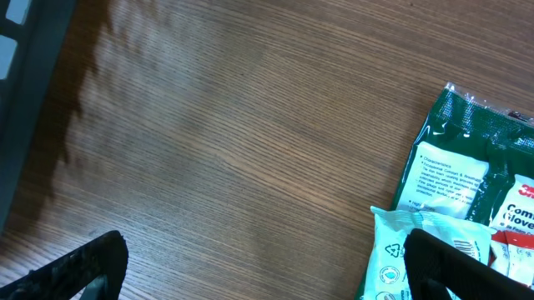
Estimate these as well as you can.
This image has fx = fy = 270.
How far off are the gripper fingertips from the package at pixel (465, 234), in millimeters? Roughly 169 mm
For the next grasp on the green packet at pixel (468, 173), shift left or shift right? Right
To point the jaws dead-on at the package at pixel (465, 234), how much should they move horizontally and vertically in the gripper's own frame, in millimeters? 139 mm right, then 63 mm down
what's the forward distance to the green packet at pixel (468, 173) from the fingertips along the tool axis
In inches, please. Roughly 4 in
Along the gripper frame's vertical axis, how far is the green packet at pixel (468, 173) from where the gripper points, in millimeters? 31 mm down
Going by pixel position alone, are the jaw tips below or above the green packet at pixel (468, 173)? Below
